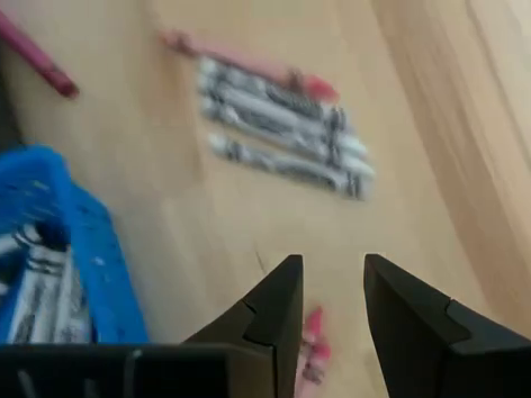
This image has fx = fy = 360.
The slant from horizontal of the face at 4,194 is 80°.
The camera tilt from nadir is 9°.
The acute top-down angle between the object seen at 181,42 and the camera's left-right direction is 21°.
